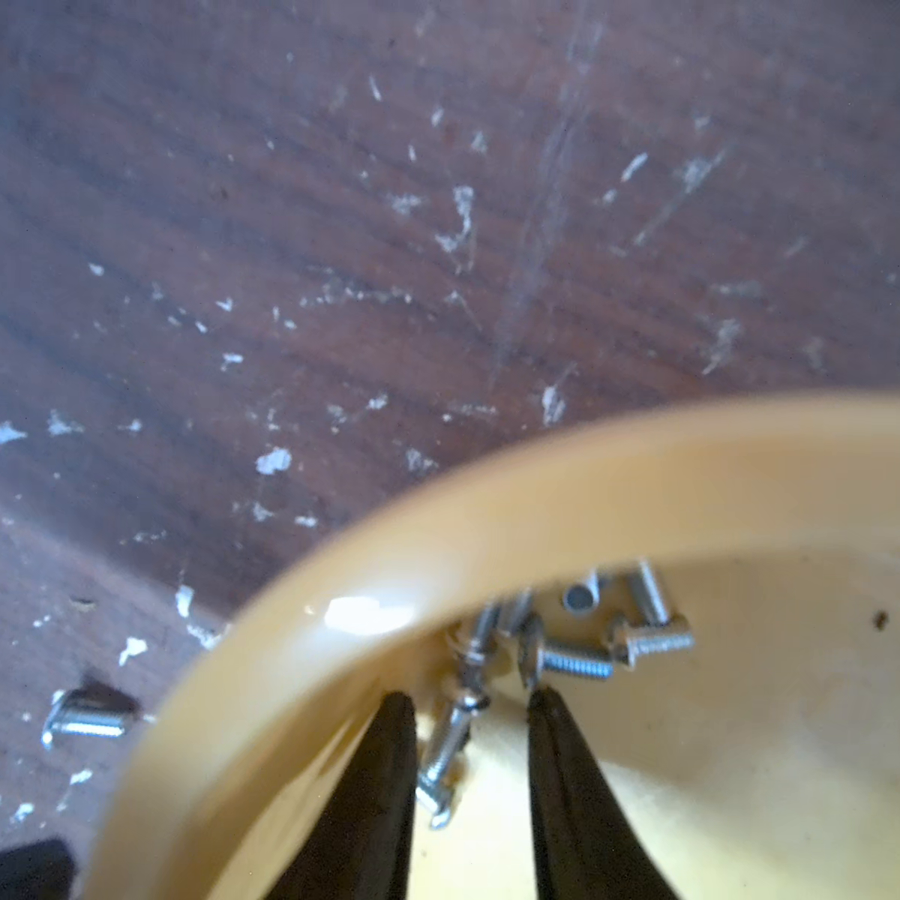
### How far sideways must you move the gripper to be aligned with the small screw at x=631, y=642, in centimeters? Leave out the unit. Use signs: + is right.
2.9

